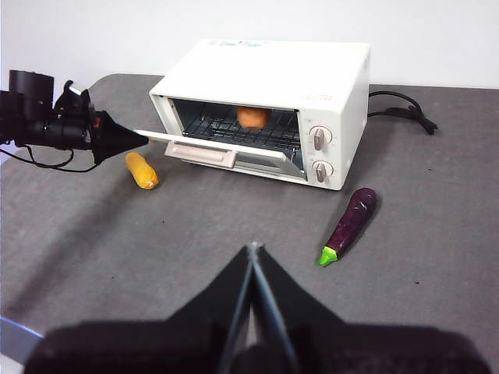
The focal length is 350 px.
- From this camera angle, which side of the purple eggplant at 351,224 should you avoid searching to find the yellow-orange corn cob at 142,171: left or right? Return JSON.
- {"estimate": "right"}
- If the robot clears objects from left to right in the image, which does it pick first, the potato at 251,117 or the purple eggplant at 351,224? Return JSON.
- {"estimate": "the potato"}
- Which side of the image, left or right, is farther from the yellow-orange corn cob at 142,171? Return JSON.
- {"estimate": "right"}
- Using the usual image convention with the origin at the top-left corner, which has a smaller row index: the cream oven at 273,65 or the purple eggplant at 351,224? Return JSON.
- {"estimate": "the cream oven"}
